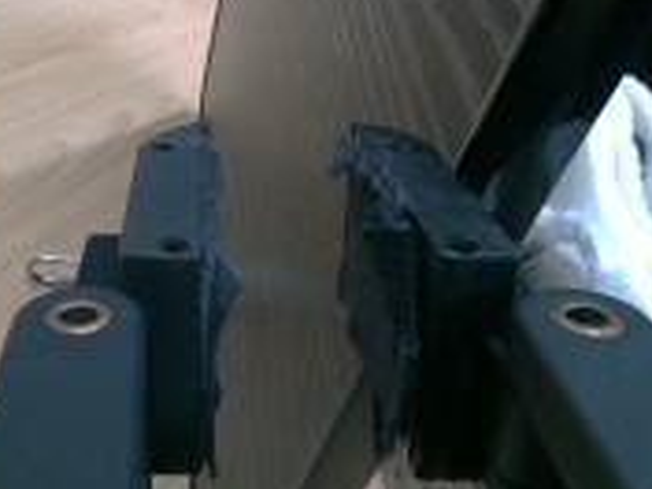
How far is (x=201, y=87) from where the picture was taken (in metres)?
0.466

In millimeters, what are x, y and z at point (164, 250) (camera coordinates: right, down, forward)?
(-17, 1, 82)

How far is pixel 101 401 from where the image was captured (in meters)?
0.062

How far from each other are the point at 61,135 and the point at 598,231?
321 mm

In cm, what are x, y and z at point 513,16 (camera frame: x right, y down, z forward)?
(1.9, -2.4, 8.7)

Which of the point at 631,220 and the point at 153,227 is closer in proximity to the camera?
the point at 153,227

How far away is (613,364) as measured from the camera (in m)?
0.071

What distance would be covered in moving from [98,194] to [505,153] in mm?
302

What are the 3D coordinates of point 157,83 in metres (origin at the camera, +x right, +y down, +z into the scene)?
(-0.096, -0.092, 0.446)

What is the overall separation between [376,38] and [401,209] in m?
0.077

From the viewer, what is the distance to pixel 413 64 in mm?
124

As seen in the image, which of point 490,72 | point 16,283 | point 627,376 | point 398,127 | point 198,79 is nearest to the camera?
point 627,376

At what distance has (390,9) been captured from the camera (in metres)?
0.147

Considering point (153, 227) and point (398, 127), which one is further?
point (398, 127)

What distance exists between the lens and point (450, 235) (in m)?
0.083

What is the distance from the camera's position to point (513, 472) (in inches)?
3.17

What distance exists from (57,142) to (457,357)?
0.328 m

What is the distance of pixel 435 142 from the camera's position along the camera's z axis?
10.5 cm

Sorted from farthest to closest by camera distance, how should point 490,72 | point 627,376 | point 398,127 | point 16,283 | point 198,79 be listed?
point 198,79 > point 16,283 > point 398,127 > point 490,72 > point 627,376

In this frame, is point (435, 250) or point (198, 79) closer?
point (435, 250)

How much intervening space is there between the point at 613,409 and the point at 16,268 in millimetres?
291

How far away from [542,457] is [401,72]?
2.88 inches

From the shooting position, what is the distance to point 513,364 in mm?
77
